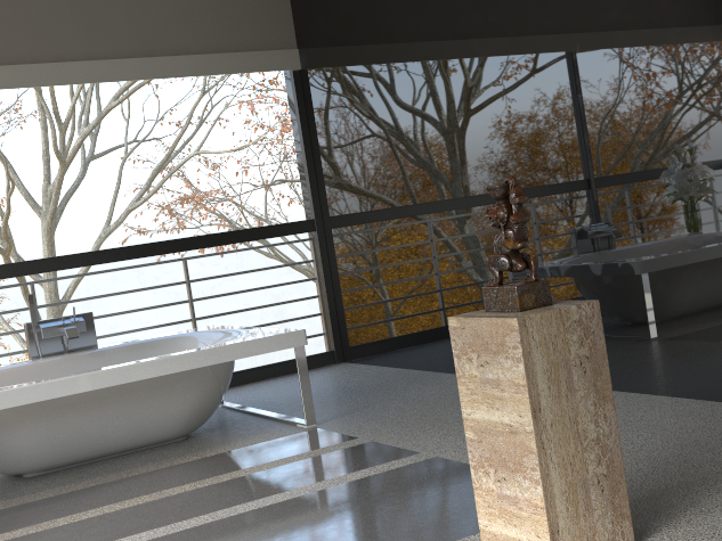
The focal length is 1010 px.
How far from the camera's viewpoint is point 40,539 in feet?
12.6

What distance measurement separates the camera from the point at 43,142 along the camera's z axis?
19238 millimetres

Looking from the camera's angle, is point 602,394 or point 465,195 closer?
point 602,394

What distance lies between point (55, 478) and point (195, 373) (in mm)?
843

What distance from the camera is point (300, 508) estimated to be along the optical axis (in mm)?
3743

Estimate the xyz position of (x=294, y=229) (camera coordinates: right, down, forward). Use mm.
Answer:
(-482, -299, 7337)

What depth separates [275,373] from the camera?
723 cm

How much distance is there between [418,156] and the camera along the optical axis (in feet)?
20.3

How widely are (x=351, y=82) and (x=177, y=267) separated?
268cm

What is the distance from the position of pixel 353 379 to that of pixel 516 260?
12.6ft

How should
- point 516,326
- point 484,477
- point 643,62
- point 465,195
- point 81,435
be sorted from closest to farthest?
1. point 516,326
2. point 484,477
3. point 643,62
4. point 81,435
5. point 465,195

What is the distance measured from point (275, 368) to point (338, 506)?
11.7 feet

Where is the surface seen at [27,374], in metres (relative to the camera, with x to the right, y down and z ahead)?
(-1.86, 0.58, 5.64)

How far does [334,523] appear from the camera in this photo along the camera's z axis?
138 inches

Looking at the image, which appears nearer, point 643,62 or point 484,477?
point 484,477

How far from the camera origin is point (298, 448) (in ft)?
15.7

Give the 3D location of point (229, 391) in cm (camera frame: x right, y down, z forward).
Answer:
(-89, 82, 691)

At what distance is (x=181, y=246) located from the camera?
22.7 ft

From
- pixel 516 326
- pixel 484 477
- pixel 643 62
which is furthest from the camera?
pixel 643 62

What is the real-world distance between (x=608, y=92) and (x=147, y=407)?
107 inches

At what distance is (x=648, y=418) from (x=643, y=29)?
1.70 m

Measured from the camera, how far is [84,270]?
19.4 metres

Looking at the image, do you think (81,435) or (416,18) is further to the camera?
(416,18)
